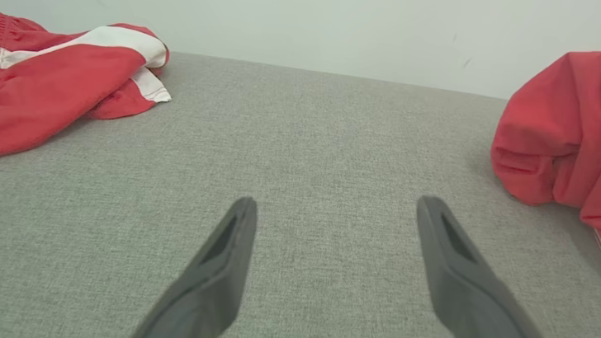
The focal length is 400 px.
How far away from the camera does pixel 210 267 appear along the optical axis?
0.281 feet

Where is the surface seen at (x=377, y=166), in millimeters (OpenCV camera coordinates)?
(60, -2, 303)

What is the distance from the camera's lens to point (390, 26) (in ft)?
2.12

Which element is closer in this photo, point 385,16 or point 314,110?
point 314,110

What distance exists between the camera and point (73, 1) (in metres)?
0.66

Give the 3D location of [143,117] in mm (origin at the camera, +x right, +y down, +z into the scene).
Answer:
(-125, -41, 339)

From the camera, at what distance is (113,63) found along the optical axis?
345 millimetres

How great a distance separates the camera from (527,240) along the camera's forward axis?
0.825 ft

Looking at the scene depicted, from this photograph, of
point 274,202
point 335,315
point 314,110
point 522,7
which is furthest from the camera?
point 522,7

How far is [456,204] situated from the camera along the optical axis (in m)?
0.27

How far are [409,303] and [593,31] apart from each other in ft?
2.17

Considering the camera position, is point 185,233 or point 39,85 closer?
point 185,233

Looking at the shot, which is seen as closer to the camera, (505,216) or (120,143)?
(505,216)

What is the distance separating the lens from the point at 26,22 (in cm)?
38.7

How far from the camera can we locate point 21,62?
0.34 metres

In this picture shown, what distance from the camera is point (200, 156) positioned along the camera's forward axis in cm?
29.6

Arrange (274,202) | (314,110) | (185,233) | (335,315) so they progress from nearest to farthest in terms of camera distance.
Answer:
(335,315) < (185,233) < (274,202) < (314,110)

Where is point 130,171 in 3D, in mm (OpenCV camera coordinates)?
(-112, 3, 278)

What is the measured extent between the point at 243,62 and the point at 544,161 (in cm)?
35.0

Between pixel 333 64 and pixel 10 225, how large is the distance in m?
0.54

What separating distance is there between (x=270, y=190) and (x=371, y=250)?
80 mm

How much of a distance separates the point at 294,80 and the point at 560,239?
30.0cm

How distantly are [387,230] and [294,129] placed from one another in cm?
13.0
